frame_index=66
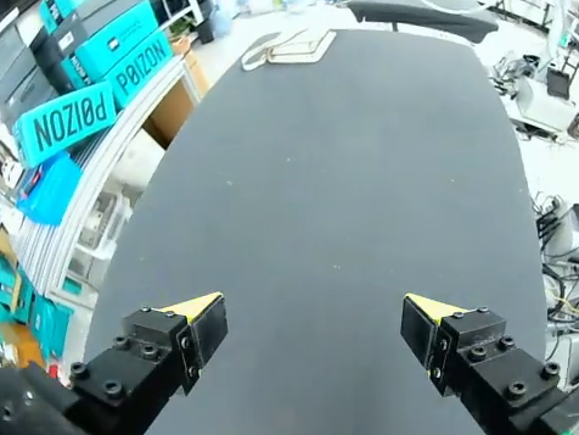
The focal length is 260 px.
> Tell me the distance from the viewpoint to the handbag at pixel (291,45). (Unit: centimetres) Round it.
Around 58 cm
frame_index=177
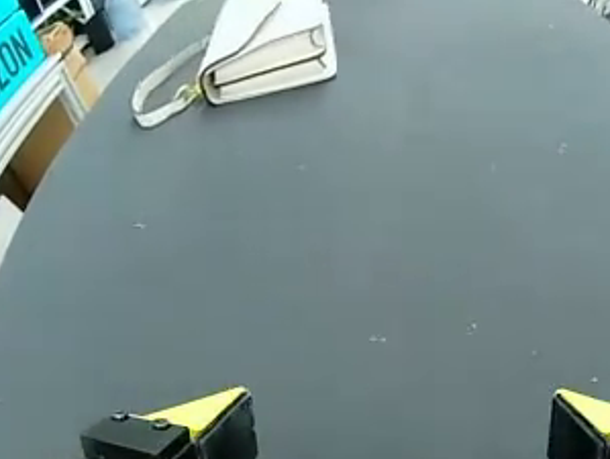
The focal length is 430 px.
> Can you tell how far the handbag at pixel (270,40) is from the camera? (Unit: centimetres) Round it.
Around 39 cm
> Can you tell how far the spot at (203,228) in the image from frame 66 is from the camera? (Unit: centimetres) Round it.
Around 38 cm
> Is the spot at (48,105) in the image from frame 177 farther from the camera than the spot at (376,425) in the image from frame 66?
Yes
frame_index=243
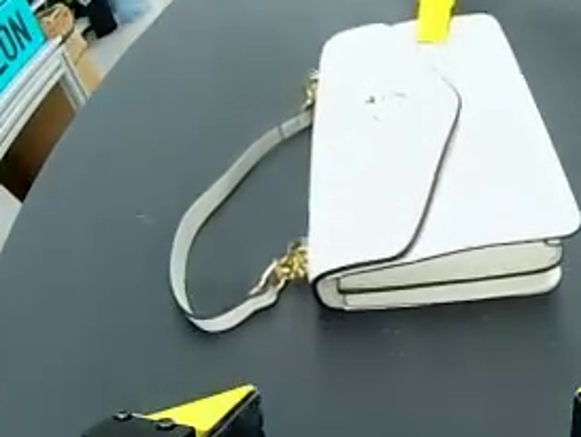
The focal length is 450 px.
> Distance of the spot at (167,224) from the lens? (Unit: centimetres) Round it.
Around 34 cm
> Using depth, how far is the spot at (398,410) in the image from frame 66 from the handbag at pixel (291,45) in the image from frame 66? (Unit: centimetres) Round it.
Around 78 cm
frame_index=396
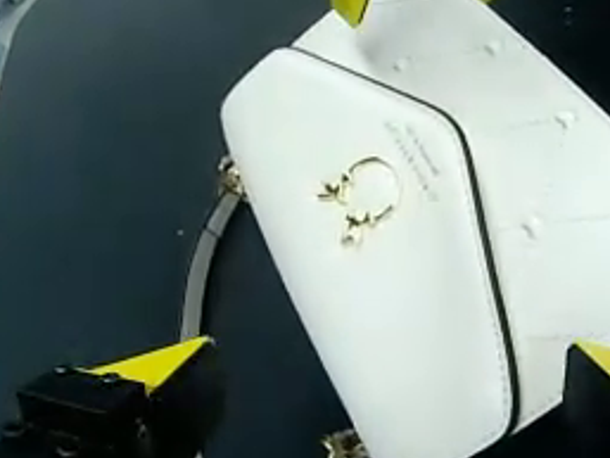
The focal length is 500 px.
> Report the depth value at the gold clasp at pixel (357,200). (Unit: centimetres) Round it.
Around 18 cm
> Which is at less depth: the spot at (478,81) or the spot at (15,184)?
The spot at (478,81)
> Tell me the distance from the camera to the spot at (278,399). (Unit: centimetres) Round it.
Around 23 cm
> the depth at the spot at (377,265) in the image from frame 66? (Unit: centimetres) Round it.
Around 30 cm
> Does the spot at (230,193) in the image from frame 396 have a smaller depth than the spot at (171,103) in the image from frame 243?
Yes
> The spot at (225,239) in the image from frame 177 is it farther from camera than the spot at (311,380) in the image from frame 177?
Yes
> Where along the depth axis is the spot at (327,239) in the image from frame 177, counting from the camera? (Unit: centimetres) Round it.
Around 29 cm
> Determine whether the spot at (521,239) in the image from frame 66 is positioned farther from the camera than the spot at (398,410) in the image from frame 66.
Yes
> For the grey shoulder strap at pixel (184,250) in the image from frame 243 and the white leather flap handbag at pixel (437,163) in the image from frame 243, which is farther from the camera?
The grey shoulder strap
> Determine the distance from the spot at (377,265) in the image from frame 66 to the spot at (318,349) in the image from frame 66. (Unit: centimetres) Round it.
Around 12 cm
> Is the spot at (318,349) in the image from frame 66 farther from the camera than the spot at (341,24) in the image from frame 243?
No
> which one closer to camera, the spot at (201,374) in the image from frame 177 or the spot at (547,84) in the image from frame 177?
The spot at (201,374) in the image from frame 177
